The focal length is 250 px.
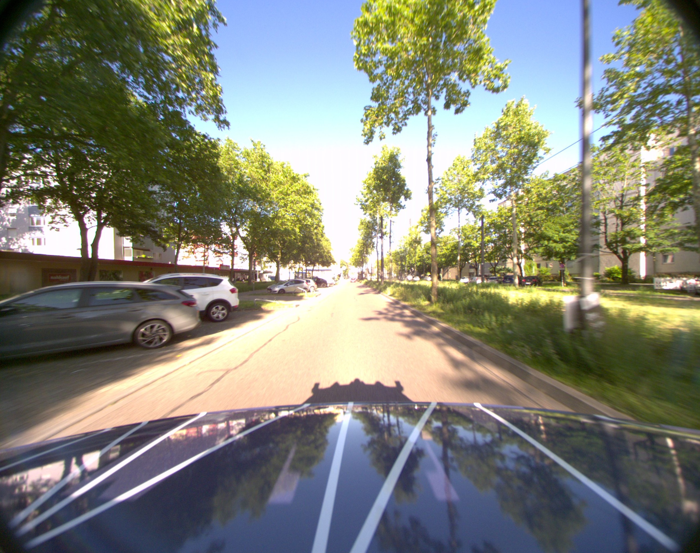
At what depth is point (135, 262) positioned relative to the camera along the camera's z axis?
104 ft

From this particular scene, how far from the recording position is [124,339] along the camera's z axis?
5.07m

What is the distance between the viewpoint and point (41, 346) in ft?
14.1

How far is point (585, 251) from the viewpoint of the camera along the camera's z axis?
3.35m

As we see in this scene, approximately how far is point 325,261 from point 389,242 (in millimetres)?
48388

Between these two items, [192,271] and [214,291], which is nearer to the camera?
[214,291]

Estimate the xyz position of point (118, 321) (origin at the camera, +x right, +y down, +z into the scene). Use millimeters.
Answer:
(-4732, 852, 4994)

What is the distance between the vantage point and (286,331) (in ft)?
25.9

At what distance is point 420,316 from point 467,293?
261 cm

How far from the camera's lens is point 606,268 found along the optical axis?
34262 mm

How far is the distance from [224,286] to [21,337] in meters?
5.59

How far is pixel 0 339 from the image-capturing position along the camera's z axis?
403 cm

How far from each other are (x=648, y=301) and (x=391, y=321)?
12069 millimetres

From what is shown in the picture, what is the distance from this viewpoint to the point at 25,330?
4.21 metres

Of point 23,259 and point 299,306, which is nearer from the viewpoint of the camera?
point 299,306

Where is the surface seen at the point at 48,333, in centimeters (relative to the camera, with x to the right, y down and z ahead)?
(-537, 95, 437)

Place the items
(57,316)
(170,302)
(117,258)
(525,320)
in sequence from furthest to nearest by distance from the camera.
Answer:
(117,258), (525,320), (170,302), (57,316)

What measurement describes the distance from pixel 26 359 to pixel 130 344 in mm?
1332

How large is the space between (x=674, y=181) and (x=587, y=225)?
27708 millimetres

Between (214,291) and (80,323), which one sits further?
(214,291)

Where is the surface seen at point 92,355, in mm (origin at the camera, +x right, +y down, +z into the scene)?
(-5017, 1467, 4759)

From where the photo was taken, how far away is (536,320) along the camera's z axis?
7.20m

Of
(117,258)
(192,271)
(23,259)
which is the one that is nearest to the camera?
(23,259)
